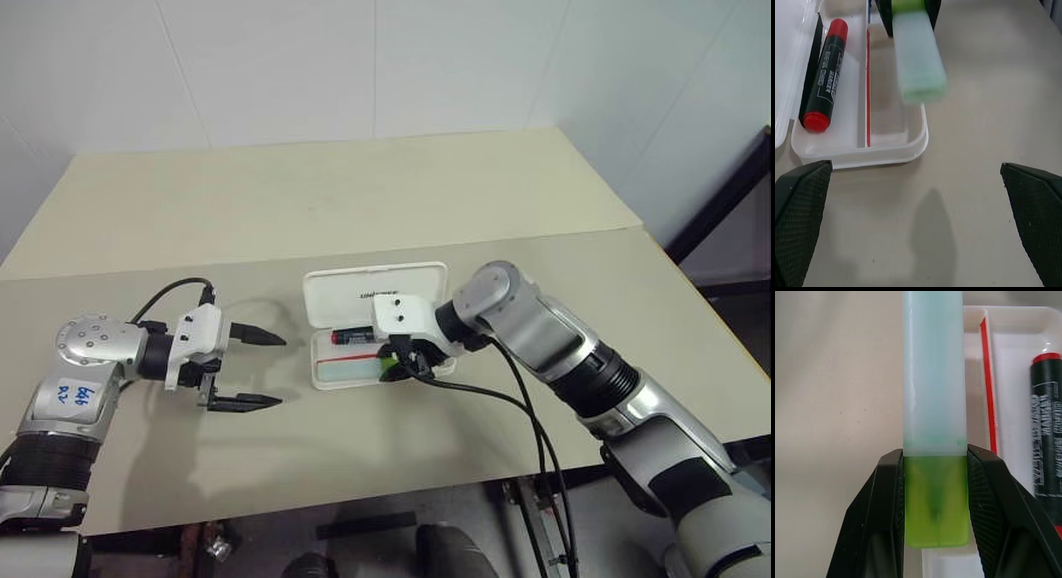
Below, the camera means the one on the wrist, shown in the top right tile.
Side to side, the width of the red marker at 825,76 is about 1.6 cm.
The red marker at 825,76 is at a depth of 18.2 cm.
